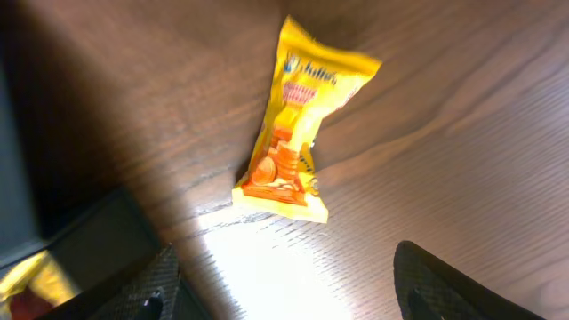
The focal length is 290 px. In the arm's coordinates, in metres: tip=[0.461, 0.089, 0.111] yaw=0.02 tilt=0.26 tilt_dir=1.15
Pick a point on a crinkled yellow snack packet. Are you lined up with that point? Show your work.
Crinkled yellow snack packet: pixel (323, 74)
Where the gripper would land: (266, 189)
Offset right in the picture ≈ 0.033 m
Offset up in the picture ≈ 0.069 m
Picture right, in the arm's axes = (cos(yaw), sin(yaw)) = (cos(0.02), sin(0.02)) = (1.000, 0.020)
Picture up, in the arm's axes = (-sin(yaw), cos(yaw)) = (-0.020, 1.000)
Move = offset right · picture right + offset up · picture up = 0.033 · (1.000, 0.020) + 0.069 · (-0.020, 1.000) = (0.032, 0.070) m
Target = tip + move = (0.461, 0.089) + (0.032, 0.070) = (0.493, 0.159) m
Distance to move = √(0.032² + 0.070²) = 0.077 m
Lined up (within 0.02 m)? 0.077 ≥ 0.02, so no
